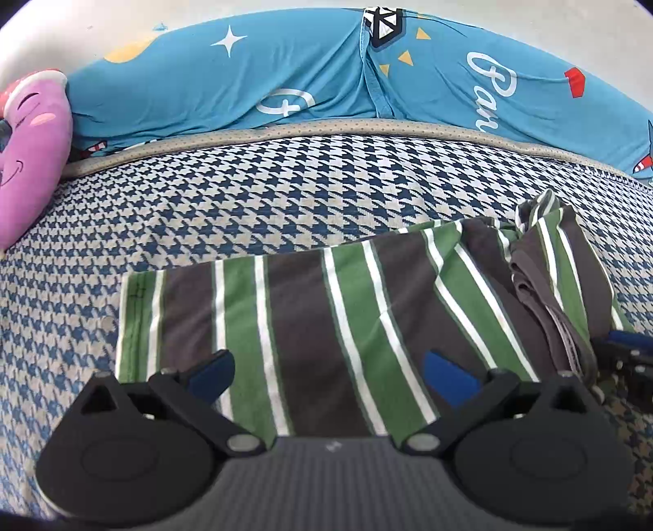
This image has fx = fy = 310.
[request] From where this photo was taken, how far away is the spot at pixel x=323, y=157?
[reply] 12.4 in.
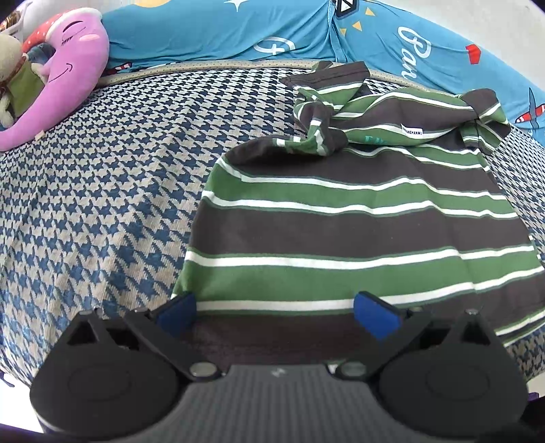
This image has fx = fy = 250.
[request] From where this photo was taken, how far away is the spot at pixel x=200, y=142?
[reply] 10.1 in.
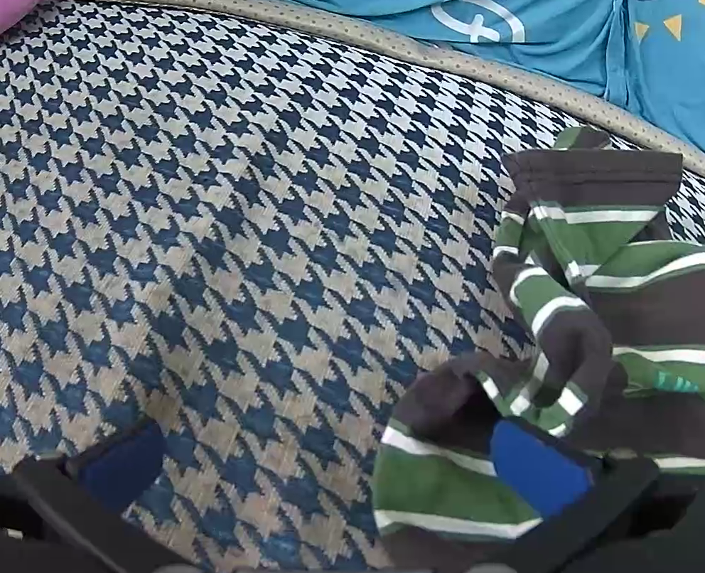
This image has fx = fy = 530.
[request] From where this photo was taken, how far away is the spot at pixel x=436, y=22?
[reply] 15.2 in.
